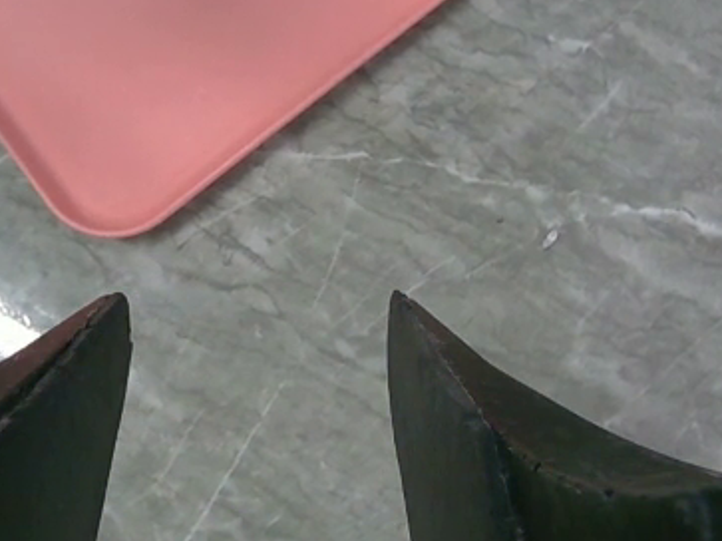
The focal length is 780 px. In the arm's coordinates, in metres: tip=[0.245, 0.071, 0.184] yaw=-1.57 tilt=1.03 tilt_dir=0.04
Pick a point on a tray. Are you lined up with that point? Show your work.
Tray: pixel (140, 2)
Going straight down, the gripper lands at: (303, 327)
Error right in the image ≈ -0.071 m
Error up in the image ≈ 0.141 m
Image right, in the arm's axes = (cos(yaw), sin(yaw)) = (cos(-1.57), sin(-1.57)) = (0.001, -1.000)
Image up, in the arm's axes = (-sin(yaw), cos(yaw)) = (1.000, 0.001)
Move = error right × image right + error up × image up = -0.071 × (0.001, -1.000) + 0.141 × (1.000, 0.001) = (0.141, 0.071) m
Goal = tip + move = (0.245, 0.071) + (0.141, 0.071) = (0.386, 0.142) m
Distance to move = √(0.141² + 0.071²) = 0.158 m
Lined up (within 0.02 m)? 0.158 ≥ 0.02, so no
